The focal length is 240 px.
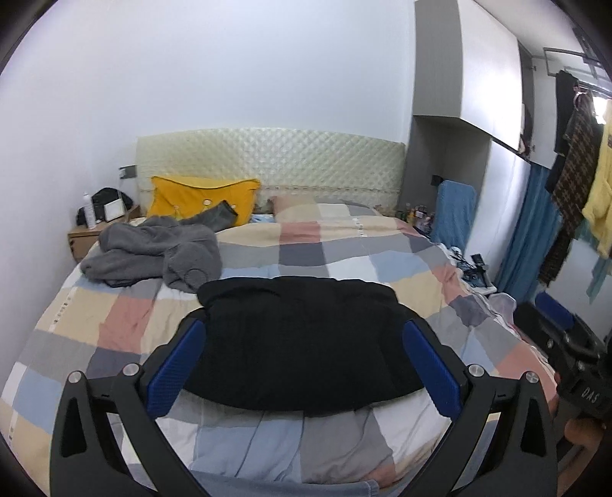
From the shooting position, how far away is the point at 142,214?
1288mm

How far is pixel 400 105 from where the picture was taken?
4.300 ft

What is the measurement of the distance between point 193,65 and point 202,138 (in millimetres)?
536

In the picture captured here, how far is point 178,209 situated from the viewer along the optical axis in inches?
44.29

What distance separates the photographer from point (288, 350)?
1.175 feet

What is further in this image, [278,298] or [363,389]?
[278,298]

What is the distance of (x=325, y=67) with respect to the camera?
1140 millimetres

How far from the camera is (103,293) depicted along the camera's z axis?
1.935 feet

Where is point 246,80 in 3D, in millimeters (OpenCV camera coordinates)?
(-341, -1034, 1112)

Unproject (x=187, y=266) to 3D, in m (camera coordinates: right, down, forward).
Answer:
(-0.371, 0.047, 0.688)

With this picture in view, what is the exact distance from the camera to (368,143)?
4.379 ft

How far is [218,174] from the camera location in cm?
126.3

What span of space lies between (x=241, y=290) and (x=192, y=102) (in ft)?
4.260

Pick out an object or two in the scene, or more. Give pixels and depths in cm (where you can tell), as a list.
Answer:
- checked bedspread (328, 245): 99.9 cm
- nightstand (96, 233)
- yellow pillow (203, 199): 117.5 cm
- black garment (302, 344): 36.6 cm
- quilted headboard (268, 161): 129.5 cm
- crumpled grey fleece garment (153, 252): 73.4 cm

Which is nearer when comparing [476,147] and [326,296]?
[326,296]

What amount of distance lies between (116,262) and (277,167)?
1002mm

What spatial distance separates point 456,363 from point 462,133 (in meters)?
1.812

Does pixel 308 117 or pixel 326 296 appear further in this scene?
pixel 308 117
